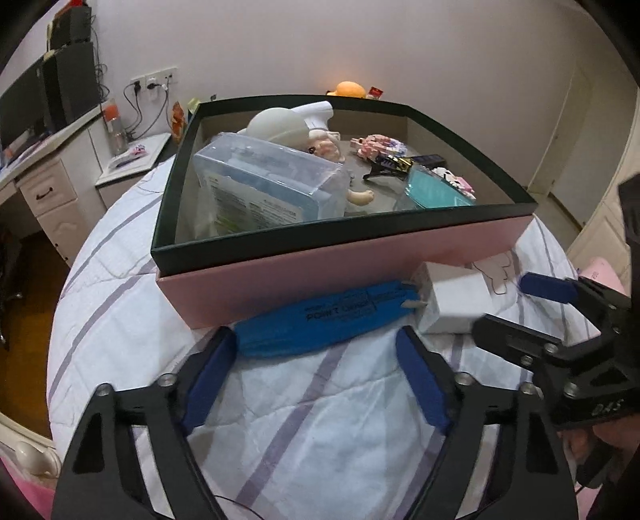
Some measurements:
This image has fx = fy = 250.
In terms of the image's left and right, which way does the striped white cloth at (327, 434) go to reach the pink box at (214, 297)?
Answer:
left
To bring the striped white cloth at (327, 434) to the white charger block at (456, 295), is the motion to the right or to the left in the image?
Answer:
right
If someone slid the pink box at (214, 297) over to the striped white cloth at (327, 434), would it travel up or down in the frame?
Answer:
down
Which way does the striped white cloth at (327, 434) have to go in the picture to reach the blue pouch? Up or down?
Answer:
up
To put the blue pouch where the white charger block at (456, 295) is, should it go right or left in the photo?
Answer:
right
Hey, can you tell me if the blue pouch is wider than 1 cm? Answer yes or no.
Answer:
Yes.
